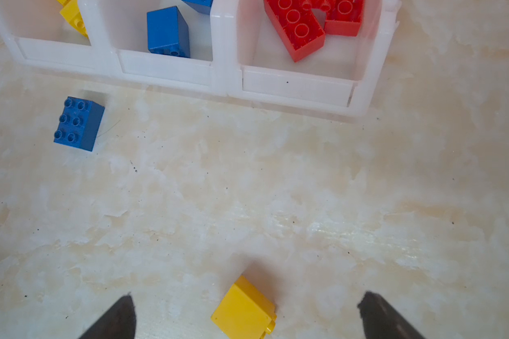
The side-to-side move that centers the gripper on the red lego at (x=302, y=35) is 5.3 cm to the right.
The alignment correction needed for the yellow square brick at (x=69, y=11) in the gripper's frame is 18.6 cm to the left and 8.4 cm up.
The fingertips would draw level with the yellow square brick at (x=69, y=11) after a forward move of 26.4 cm.
The approach-axis offset between the TCP and the red lego at (x=302, y=35) is 20.5 cm.
From the wrist cam's viewpoint, getting the tool on the red lego at (x=302, y=35) means going up.
